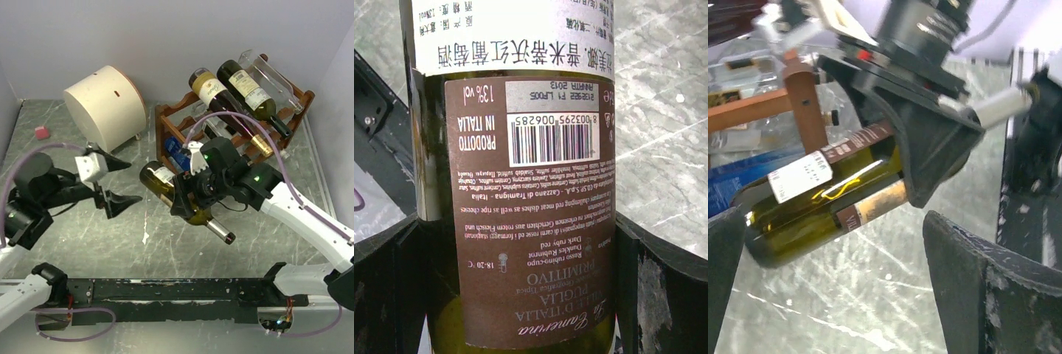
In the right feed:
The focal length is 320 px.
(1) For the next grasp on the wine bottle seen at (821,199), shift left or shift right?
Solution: left
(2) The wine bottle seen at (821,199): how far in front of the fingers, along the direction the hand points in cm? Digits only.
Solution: 6
